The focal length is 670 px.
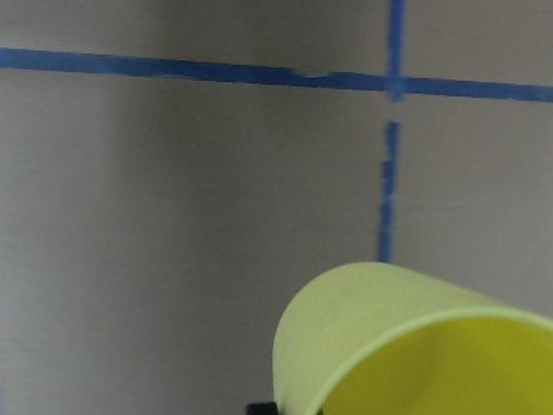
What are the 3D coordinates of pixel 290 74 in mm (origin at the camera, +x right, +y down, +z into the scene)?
(8, -77, 385)

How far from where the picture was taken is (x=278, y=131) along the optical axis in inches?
15.37

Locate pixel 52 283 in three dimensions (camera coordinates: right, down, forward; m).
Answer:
(-0.123, 0.042, 0.360)

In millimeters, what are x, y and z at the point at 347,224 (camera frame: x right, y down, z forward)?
(44, 10, 420)

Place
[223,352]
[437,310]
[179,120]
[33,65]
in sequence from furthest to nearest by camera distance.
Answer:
[223,352]
[179,120]
[33,65]
[437,310]

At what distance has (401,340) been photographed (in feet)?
0.71

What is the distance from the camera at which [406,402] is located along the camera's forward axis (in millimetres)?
218

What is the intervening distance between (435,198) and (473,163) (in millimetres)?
34

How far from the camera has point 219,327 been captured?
1.324 ft

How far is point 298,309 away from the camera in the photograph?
19.9cm

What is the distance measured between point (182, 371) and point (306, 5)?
8.92 inches

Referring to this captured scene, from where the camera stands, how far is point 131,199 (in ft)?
1.20

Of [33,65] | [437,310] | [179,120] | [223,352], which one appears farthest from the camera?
[223,352]

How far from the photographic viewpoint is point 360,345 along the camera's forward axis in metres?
0.14

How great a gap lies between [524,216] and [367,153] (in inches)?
5.24

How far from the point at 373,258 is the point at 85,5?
231 millimetres

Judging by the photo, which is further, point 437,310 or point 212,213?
point 212,213

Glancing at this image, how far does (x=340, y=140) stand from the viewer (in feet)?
1.33

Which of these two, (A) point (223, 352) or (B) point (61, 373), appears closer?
(B) point (61, 373)

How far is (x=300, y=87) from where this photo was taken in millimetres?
389

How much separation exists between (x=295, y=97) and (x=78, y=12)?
5.11 inches

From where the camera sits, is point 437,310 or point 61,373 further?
point 61,373
